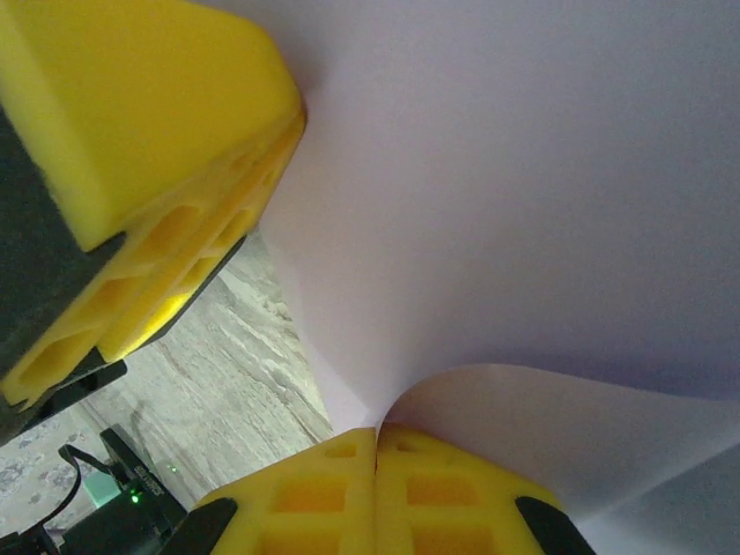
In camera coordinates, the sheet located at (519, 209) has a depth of 6.1 centimeters.
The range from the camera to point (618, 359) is 6.0 centimeters.
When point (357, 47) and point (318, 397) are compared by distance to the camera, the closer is point (357, 47).
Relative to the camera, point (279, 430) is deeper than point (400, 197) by 7.4 centimeters.
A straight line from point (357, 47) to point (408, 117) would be 1.4 centimeters long.
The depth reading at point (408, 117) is 6.7 centimeters.
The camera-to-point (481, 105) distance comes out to 5.9 centimeters.
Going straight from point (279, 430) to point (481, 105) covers 12.4 centimeters.
